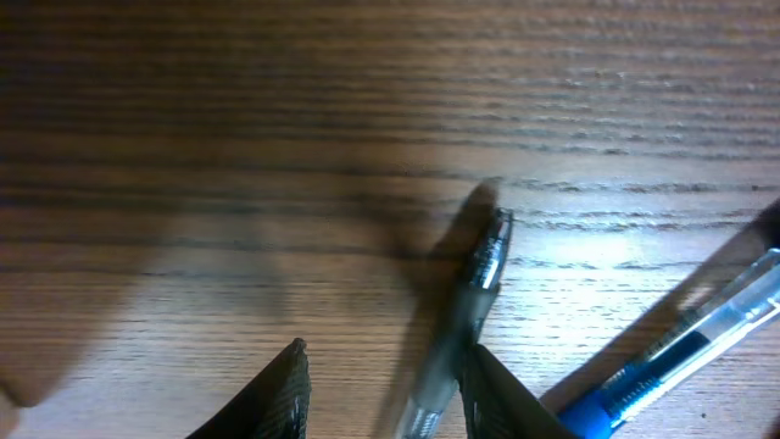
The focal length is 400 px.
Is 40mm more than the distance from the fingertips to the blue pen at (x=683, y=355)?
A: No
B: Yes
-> A
